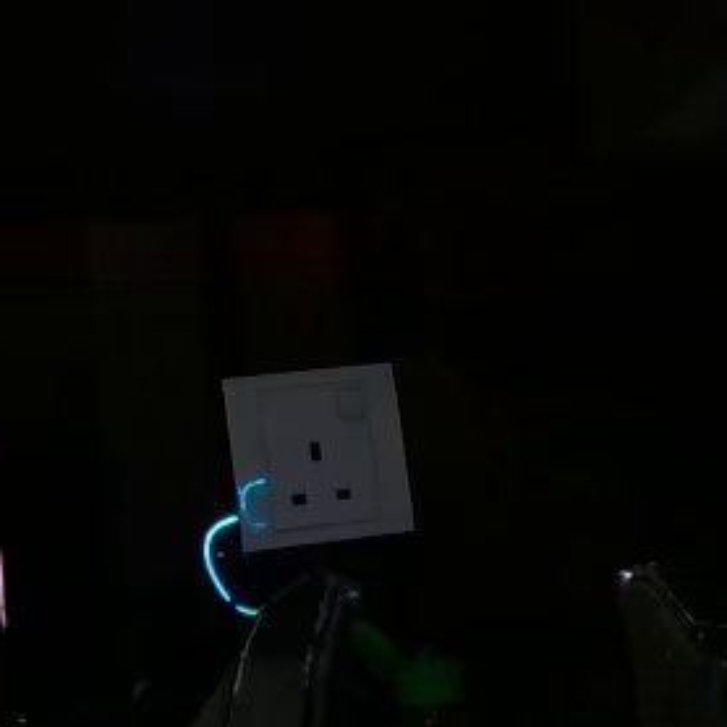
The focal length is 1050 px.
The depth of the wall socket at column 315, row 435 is 51.6 cm.
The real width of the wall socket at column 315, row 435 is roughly 8.3 cm.
